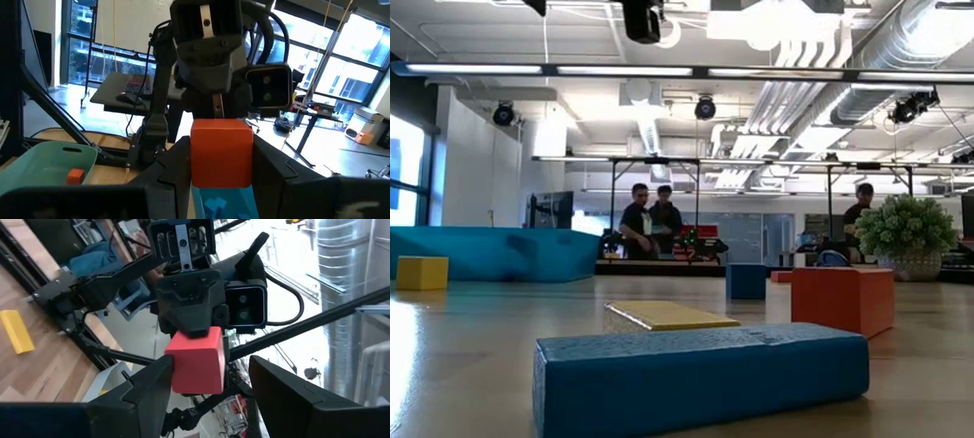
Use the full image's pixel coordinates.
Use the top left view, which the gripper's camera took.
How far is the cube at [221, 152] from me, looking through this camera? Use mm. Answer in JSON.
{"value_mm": 93}
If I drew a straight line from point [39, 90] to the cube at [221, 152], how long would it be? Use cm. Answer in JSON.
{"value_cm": 59.1}
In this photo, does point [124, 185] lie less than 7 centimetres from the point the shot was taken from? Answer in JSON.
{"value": true}
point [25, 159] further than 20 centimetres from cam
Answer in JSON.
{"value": true}
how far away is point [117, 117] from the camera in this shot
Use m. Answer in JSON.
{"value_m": 2.834}
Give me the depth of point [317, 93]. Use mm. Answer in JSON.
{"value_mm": 4460}
